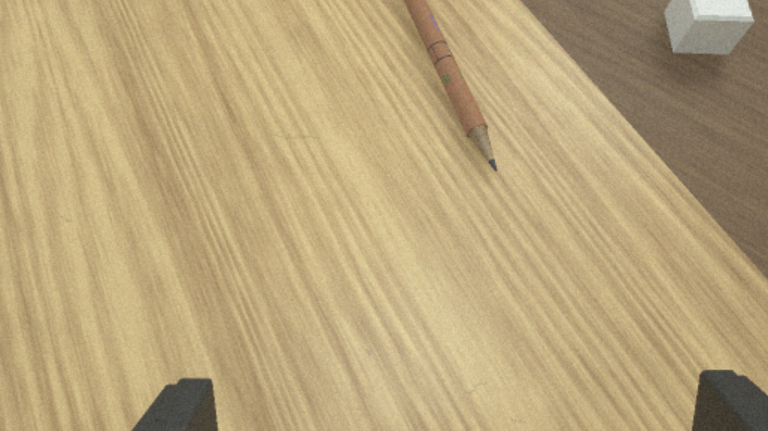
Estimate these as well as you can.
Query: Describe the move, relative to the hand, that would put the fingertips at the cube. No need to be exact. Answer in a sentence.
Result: The three-part move needed to put the fingertips on the cube is 114 millimetres right, 68 millimetres up and 146 millimetres forward.
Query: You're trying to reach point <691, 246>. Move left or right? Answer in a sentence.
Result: With the gripper as reference, point <691, 246> sits to the right.
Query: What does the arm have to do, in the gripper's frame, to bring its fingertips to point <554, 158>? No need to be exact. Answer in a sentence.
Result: The end effector reaches point <554, 158> with its fingertips after moving 52 millimetres right, 14 millimetres up and 127 millimetres forward.
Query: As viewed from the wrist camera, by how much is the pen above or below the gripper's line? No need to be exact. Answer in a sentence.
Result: The tool-frame vertical offset from the gripper line to the pen comes out to 55 millimetres up.
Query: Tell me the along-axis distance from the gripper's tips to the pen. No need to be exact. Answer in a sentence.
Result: Only counting the approach direction, the pen is forward of the fingertip plane by 155 millimetres.
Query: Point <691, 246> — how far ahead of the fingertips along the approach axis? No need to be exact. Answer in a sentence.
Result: In the pointing direction, the distance still to close between the jaws and point <691, 246> is 101 millimetres.
